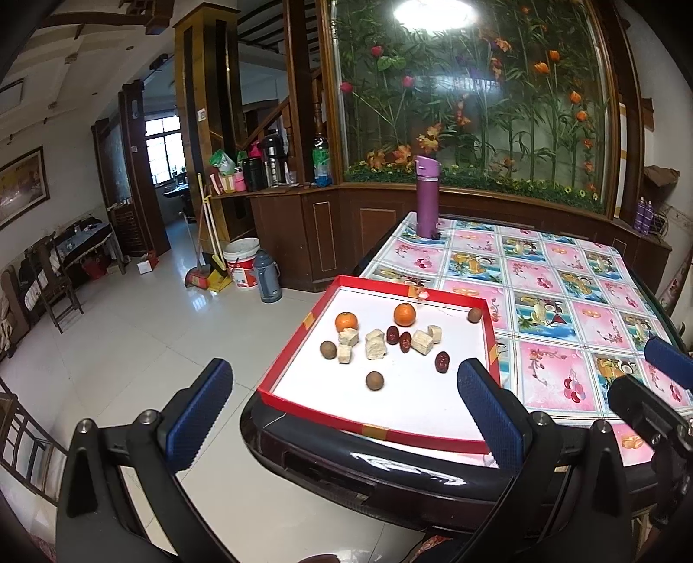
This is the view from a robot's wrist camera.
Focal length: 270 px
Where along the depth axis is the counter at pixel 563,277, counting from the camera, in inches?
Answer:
18.6
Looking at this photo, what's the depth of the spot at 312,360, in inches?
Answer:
13.2
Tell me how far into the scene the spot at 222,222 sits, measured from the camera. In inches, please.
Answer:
78.1
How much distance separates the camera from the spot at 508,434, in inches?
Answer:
2.5
